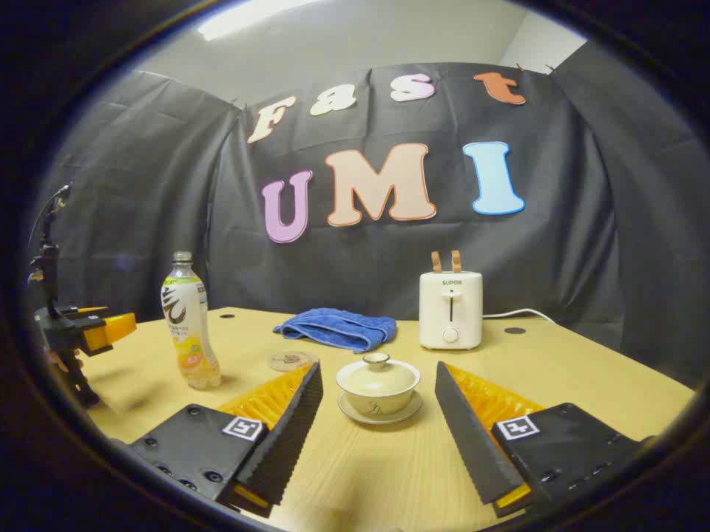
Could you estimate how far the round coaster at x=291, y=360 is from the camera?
16.2 in.
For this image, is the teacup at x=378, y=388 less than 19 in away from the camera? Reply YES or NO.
YES.
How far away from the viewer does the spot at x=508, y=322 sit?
23.8 in.
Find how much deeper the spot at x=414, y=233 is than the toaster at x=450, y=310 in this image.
13.8 in.
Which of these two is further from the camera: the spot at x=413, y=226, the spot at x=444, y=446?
The spot at x=413, y=226.
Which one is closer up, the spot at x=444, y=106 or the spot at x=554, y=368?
The spot at x=554, y=368.
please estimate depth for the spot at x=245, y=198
42.8 in.
